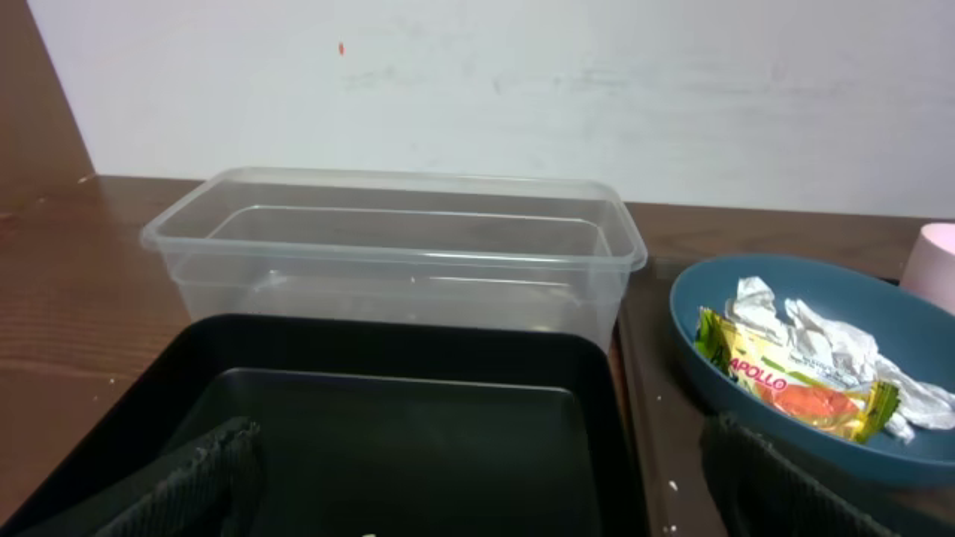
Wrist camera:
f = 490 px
Q: How far does the arm still need to advance before the fingertips are even with the pink cup?
A: approx. 24.2cm
Q: side-to-side offset of the black tray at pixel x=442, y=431 from fingertips
A: 2.3cm to the left
Q: Which direction and how far sideways to align the fingertips with the pink cup?
A: 32.5cm to the right
Q: How much does the wrist need to advance for the fingertips to be even with the black tray?
A: approx. 15.1cm
